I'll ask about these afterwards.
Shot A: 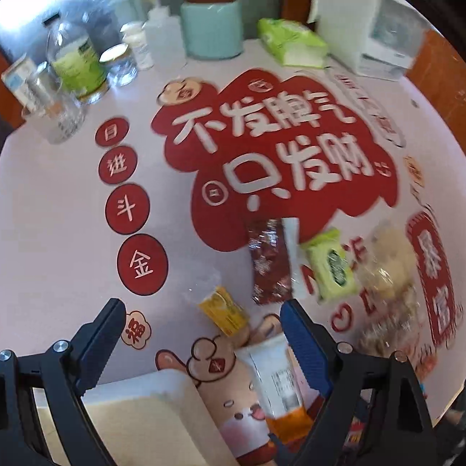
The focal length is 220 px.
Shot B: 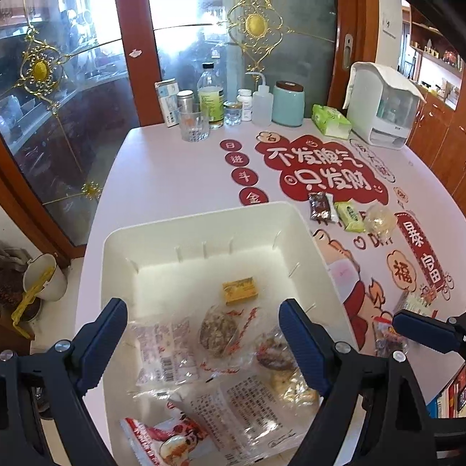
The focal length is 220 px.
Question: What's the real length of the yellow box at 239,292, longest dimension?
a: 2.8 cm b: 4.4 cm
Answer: b: 4.4 cm

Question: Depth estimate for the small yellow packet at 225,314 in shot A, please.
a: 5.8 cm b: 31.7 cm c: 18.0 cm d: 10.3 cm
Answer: c: 18.0 cm

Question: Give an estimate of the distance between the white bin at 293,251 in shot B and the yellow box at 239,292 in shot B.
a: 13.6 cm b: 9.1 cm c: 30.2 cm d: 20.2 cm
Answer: b: 9.1 cm

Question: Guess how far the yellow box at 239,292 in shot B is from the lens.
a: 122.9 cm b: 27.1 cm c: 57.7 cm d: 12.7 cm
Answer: b: 27.1 cm

